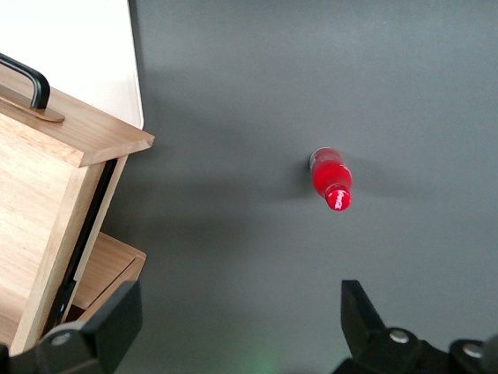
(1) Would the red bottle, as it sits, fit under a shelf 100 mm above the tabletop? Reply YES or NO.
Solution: NO
